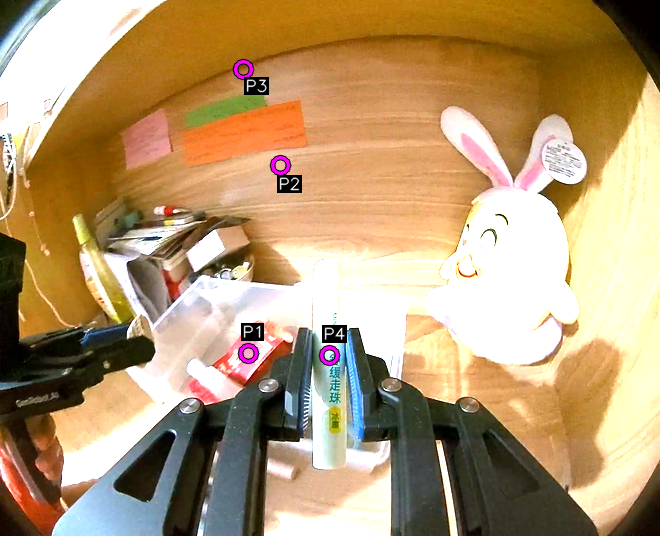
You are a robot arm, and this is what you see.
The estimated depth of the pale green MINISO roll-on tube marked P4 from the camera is 109 mm.
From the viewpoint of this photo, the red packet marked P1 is 267 mm away.
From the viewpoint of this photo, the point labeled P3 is 249 mm away.
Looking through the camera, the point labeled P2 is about 321 mm away.
